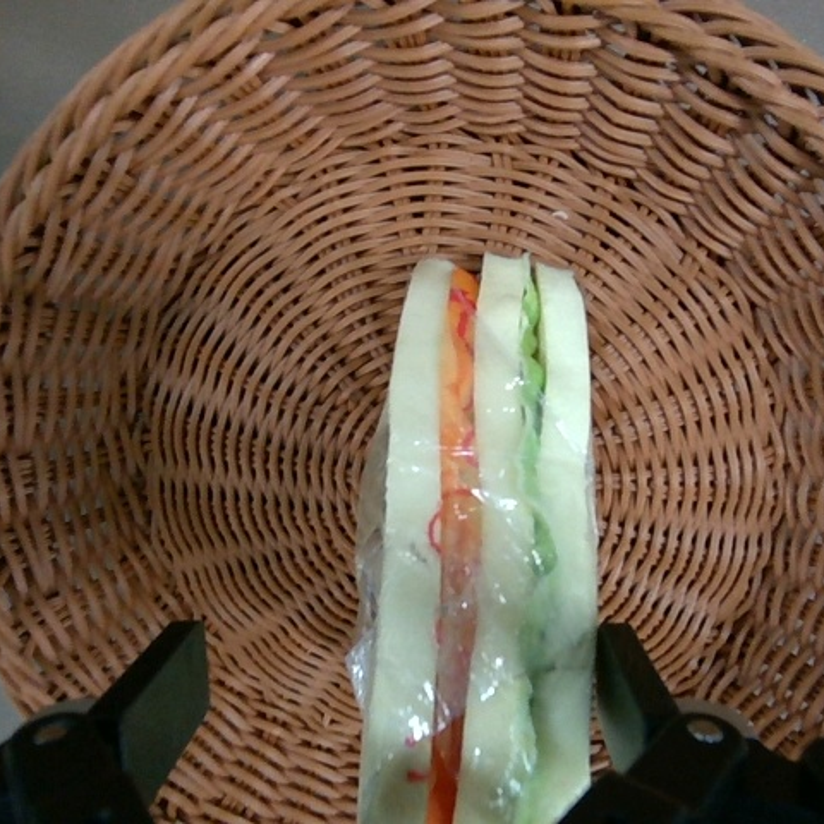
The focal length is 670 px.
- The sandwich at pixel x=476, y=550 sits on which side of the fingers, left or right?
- Right.
